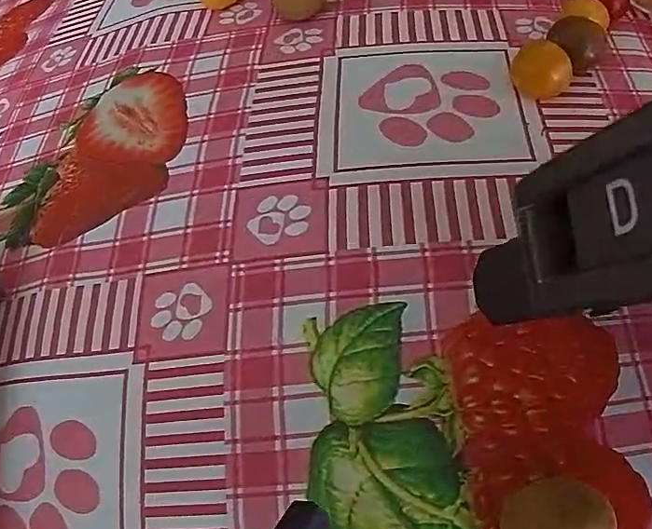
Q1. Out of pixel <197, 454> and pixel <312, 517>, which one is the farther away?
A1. pixel <197, 454>

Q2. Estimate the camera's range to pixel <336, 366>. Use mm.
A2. approximately 150 mm

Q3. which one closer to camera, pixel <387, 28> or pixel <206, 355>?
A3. pixel <206, 355>

